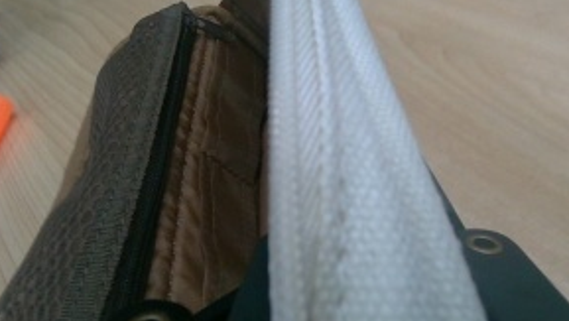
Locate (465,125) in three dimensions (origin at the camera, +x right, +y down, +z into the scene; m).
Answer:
(0.081, -0.016, 0.184)

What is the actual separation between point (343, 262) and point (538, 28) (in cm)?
20.9

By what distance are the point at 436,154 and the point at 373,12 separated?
0.385 ft

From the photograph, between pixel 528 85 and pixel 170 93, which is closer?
pixel 170 93

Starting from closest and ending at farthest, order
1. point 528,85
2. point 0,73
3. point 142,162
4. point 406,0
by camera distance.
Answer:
point 142,162
point 528,85
point 406,0
point 0,73

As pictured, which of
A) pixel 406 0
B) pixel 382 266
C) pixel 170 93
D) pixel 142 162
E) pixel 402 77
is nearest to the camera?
pixel 382 266

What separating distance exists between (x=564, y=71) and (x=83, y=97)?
0.272 meters

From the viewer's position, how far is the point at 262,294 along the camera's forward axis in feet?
0.225

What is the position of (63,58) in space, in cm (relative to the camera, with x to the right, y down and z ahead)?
(-15.6, -7.3, 31.8)

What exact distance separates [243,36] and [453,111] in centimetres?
10.5

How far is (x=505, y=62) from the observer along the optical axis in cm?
20.1

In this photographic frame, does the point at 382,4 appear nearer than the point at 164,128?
No

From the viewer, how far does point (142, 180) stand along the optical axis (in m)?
0.125

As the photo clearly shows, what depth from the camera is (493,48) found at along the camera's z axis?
209 millimetres

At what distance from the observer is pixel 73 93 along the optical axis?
0.285 m

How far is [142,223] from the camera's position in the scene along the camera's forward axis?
0.367ft

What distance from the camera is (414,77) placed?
0.211 m

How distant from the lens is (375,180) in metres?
0.073

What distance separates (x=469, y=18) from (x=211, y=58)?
5.73 inches

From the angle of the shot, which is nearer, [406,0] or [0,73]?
[406,0]

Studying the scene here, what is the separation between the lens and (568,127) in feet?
0.553

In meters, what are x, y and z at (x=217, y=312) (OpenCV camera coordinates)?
(-0.011, 0.024, 0.071)

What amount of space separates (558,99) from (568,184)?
0.046 m
